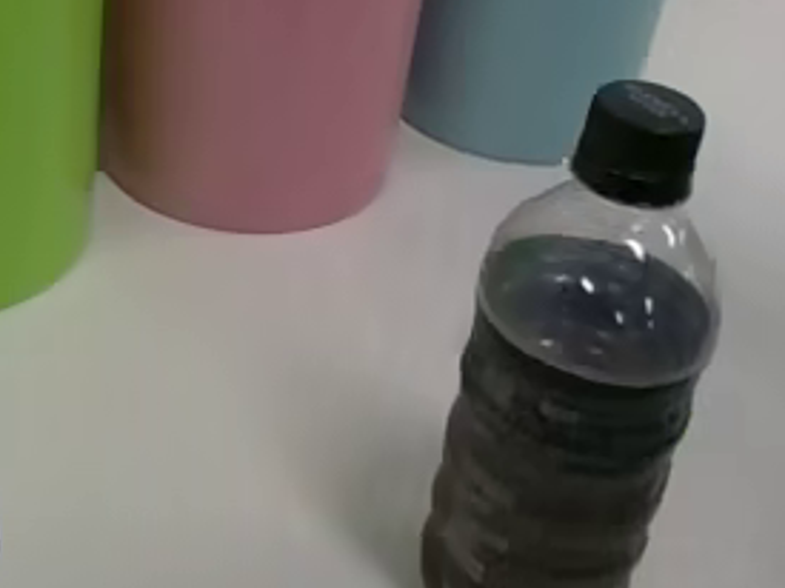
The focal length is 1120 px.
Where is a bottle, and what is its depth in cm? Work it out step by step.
Location: (572, 401)
Edge pixels: (462, 348), (691, 399)
Size in pixels = √((691 - 462)² + (399 - 348)²) = 235 px
Actual size ≈ 6.5 cm
Distance = focal length · actual size / size in pixels = 1120 · 6.5 / 235 = 31.0 cm
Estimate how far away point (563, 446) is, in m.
0.30
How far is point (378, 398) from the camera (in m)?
0.45
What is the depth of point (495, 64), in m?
0.61
